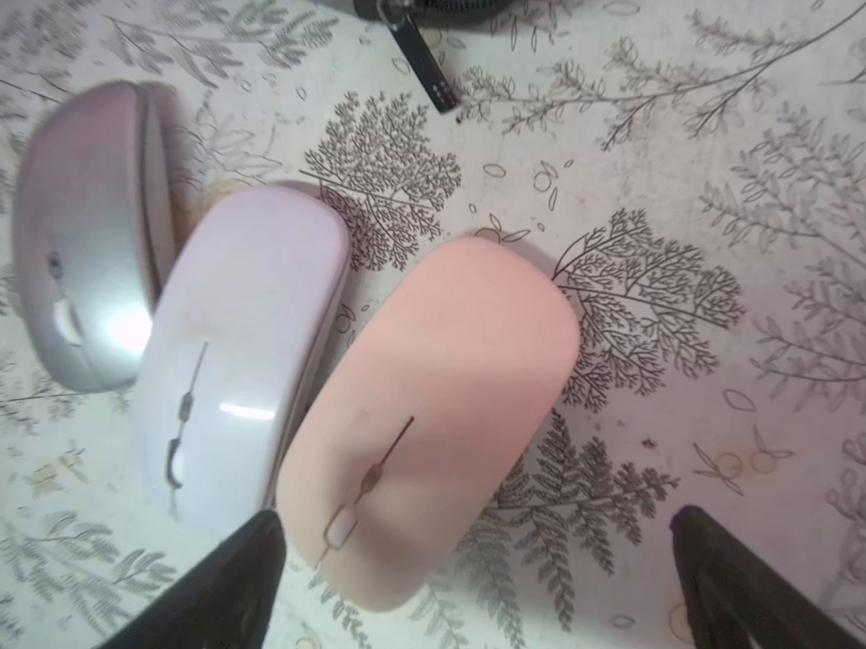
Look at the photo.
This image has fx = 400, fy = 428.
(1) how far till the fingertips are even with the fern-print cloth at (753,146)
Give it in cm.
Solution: 6.8cm from the fingertips.
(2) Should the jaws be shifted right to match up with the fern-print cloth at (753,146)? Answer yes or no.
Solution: Yes
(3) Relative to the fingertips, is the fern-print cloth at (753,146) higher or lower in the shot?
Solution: In the shot, the fern-print cloth at (753,146) appears higher than the fingertips.
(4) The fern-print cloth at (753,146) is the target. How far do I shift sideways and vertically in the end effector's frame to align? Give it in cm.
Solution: You'd move 8.3cm right and 7.6cm up.
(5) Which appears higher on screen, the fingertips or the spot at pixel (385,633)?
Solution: The fingertips are higher in the image.
